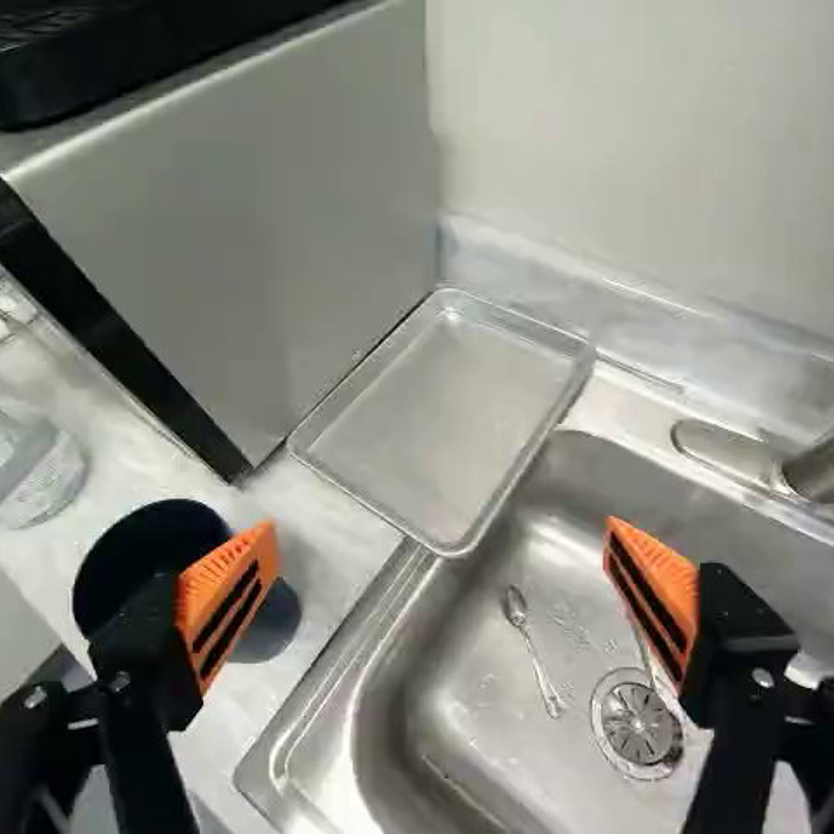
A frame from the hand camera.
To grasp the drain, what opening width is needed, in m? 0.097
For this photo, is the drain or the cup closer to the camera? cup
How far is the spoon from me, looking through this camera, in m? 0.538
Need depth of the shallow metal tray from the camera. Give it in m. 0.485
